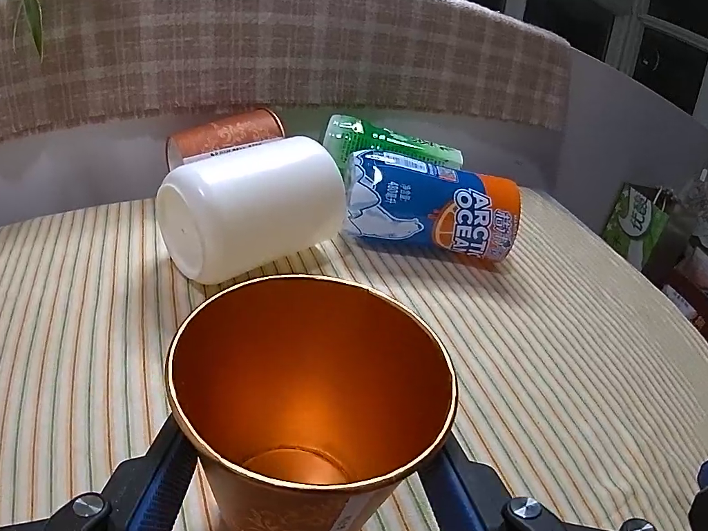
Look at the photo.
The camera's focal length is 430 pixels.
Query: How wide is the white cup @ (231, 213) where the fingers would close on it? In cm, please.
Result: About 6.6 cm.
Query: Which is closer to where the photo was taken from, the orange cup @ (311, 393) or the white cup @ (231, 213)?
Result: The orange cup.
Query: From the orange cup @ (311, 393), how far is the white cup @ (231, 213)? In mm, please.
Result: About 106 mm.
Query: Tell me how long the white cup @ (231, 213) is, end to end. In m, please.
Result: About 0.111 m.
